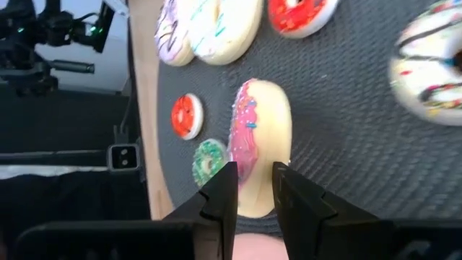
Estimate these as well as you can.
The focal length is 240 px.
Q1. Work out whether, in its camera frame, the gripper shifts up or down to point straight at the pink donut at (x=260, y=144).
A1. up

